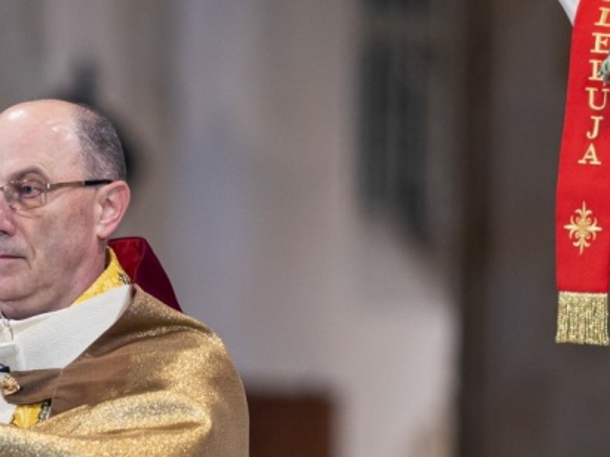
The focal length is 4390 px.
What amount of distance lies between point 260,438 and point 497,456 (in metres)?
6.78

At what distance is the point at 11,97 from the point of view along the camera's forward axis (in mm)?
11599

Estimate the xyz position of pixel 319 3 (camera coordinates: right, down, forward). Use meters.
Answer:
(0.08, -1.28, 25.05)

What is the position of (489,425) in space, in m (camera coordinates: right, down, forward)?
(0.54, 0.58, 13.00)

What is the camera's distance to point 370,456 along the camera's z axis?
2482 centimetres

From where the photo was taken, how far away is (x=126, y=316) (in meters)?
6.29

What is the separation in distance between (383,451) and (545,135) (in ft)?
40.2

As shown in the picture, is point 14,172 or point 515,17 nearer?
point 14,172

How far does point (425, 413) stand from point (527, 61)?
12875 millimetres

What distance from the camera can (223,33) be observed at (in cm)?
2349

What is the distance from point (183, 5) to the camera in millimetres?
22862

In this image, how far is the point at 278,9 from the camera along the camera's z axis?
24502 mm

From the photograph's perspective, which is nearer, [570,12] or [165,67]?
[570,12]

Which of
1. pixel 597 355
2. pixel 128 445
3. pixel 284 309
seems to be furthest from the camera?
pixel 284 309

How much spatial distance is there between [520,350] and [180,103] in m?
10.0

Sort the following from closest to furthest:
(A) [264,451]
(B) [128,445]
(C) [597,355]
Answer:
(B) [128,445] → (C) [597,355] → (A) [264,451]

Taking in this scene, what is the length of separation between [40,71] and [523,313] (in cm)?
181

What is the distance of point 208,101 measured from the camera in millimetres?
23197

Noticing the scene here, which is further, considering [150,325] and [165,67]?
[165,67]

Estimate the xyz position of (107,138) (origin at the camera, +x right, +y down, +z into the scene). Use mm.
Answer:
(-287, -130, 6378)

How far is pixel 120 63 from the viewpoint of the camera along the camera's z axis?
21.9 m

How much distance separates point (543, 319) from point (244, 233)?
35.3 ft

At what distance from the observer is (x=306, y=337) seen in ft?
80.9
